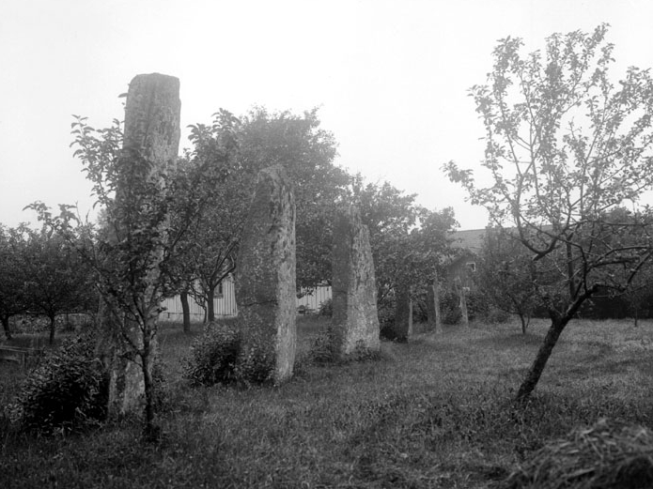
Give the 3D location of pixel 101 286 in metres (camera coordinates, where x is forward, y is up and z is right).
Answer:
(6.50, -0.54, -2.90)

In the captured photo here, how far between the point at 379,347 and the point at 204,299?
41.0 feet

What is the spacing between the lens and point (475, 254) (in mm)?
24631

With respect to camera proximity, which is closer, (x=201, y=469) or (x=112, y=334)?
(x=201, y=469)

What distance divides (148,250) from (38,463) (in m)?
2.61

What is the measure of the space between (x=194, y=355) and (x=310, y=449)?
16.5 ft

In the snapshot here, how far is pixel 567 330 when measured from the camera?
21.5 meters

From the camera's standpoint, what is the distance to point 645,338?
58.4 ft

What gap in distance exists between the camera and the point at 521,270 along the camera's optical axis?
18.0m

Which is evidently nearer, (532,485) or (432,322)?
(532,485)

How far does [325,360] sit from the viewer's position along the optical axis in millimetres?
12582

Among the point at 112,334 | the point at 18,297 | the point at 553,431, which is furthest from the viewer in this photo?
the point at 18,297

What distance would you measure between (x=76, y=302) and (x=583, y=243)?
50.1ft

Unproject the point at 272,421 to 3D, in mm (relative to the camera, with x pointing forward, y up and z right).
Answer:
(6835, -2392, -736)

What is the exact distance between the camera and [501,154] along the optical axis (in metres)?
8.52

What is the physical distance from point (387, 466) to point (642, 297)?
23328 mm

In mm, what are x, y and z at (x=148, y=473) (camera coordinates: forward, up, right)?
(5260, -2387, -1851)

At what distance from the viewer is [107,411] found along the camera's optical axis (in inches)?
276

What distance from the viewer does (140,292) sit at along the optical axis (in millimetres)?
5965

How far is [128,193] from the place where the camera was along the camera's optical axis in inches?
241

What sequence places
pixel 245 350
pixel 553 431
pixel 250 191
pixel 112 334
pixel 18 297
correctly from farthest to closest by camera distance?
pixel 250 191, pixel 18 297, pixel 245 350, pixel 112 334, pixel 553 431

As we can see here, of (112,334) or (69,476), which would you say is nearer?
(69,476)

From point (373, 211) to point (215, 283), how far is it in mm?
7405
